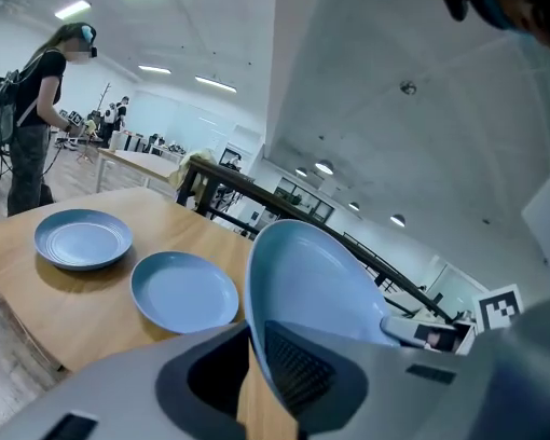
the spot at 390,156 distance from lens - 12.1 feet
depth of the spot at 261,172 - 21.7 feet
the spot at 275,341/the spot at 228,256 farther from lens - the spot at 228,256
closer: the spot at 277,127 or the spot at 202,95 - the spot at 277,127
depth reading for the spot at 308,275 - 0.6 feet
